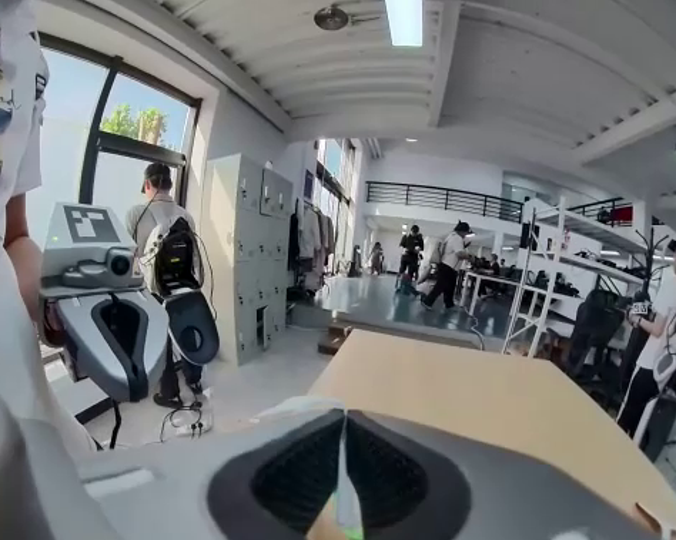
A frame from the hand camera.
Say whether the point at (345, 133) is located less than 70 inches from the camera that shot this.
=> No.
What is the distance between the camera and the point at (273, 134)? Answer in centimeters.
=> ~257.9 centimeters.
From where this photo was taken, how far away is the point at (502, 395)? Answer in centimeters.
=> ~50.0 centimeters.
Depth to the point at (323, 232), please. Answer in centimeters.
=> ~343.4 centimeters.
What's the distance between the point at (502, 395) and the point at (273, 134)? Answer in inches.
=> ~129.6 inches.
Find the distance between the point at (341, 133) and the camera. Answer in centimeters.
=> ~252.8 centimeters.
